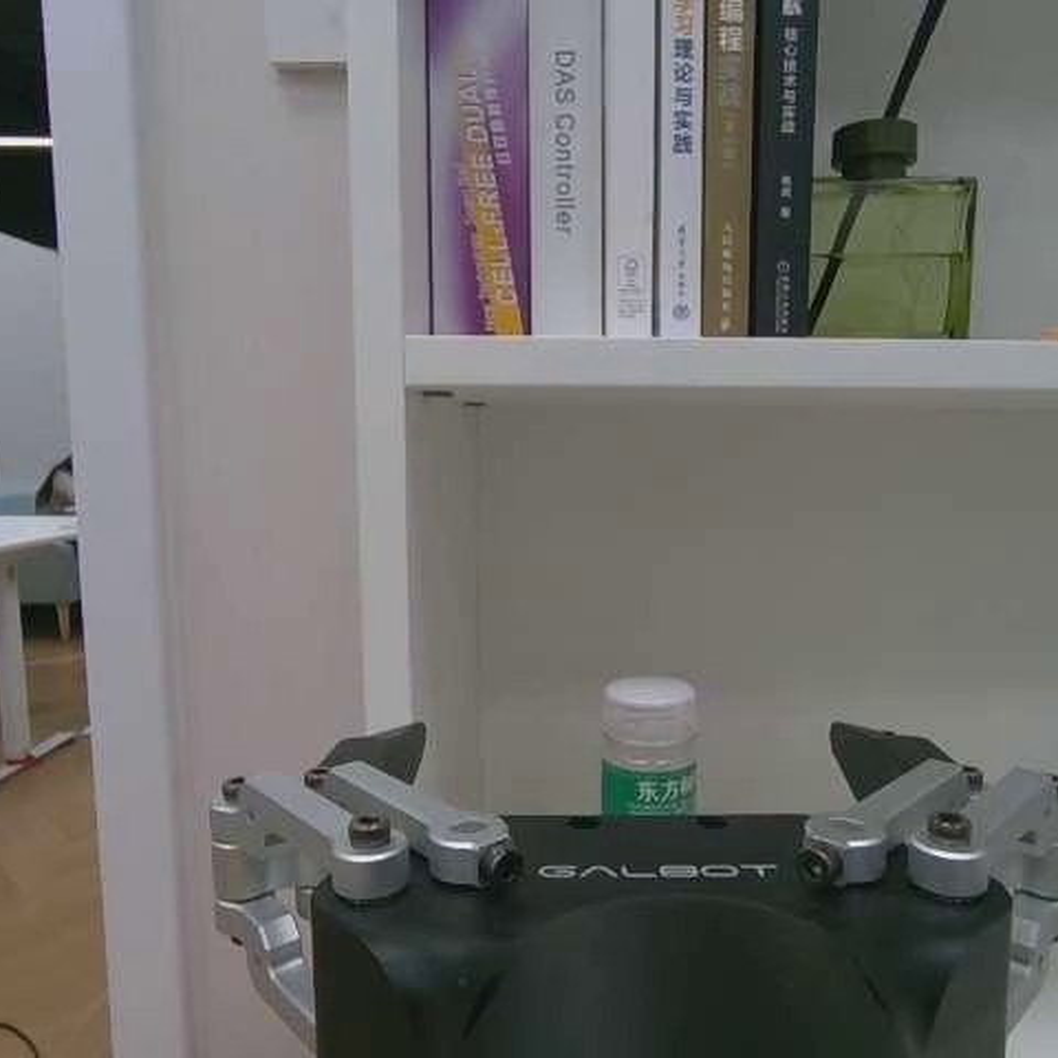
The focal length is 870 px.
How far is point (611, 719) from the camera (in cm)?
35.8
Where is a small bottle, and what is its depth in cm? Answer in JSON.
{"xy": [649, 752], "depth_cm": 35.3}
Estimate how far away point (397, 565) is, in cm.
32.4
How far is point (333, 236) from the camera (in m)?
0.550
